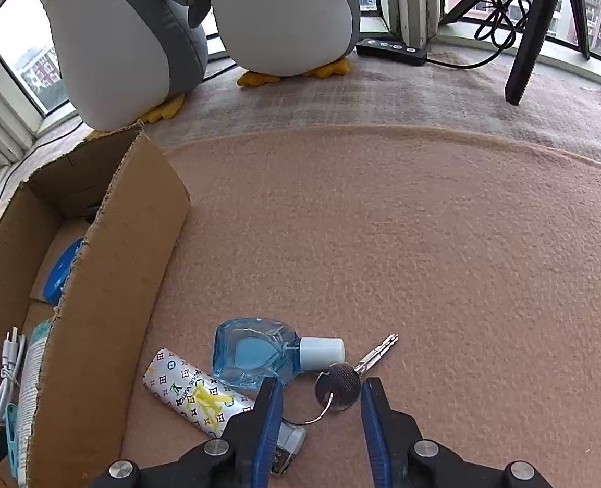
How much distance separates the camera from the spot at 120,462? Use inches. 2.3
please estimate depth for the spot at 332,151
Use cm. 20.2
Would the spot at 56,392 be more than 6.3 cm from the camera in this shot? Yes.
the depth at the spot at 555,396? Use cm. 9.6
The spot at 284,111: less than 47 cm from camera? Yes.
